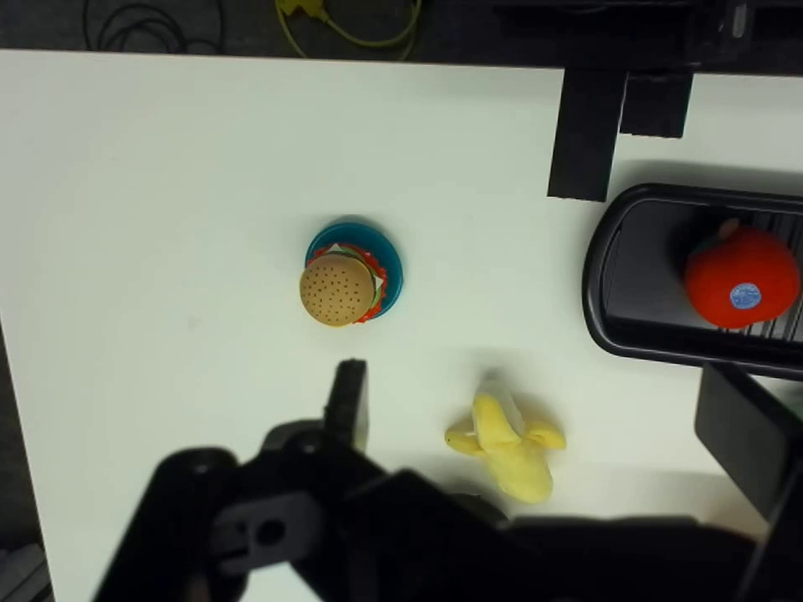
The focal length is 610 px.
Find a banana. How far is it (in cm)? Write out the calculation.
Location: (517, 463)
Edges: (471, 413), (551, 477)
Size in the image = √((551 − 471)² + (477 − 413)²) = 102 px
Actual size ≈ 10.2 cm
Depth = focal length × actual size / size in the image = 610 × 10.2 / 102 = 61.0 cm
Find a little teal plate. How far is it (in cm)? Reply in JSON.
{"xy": [390, 261], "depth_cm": 59.1}
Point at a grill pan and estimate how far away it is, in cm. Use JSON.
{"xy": [648, 271], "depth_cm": 54.4}
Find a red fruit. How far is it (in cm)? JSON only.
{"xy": [744, 285], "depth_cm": 45.8}
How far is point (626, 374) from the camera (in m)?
0.579
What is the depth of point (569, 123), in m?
0.525
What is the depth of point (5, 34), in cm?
152.5
